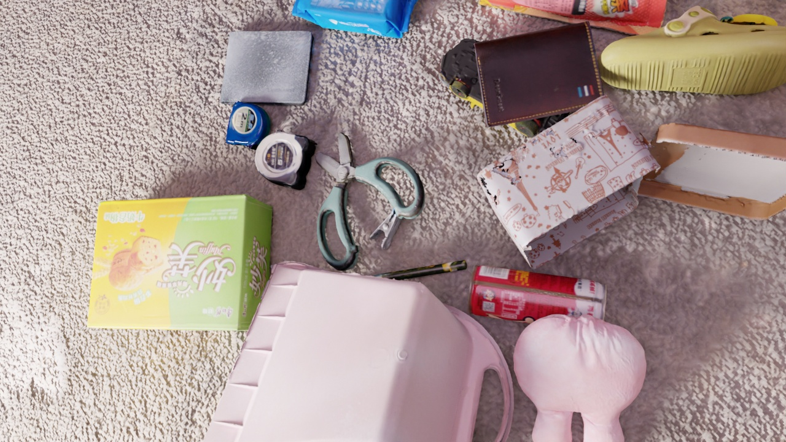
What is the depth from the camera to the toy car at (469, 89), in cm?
62.9
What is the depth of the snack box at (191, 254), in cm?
68.7
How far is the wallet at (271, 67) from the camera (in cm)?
73.0
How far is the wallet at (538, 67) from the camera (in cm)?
59.5
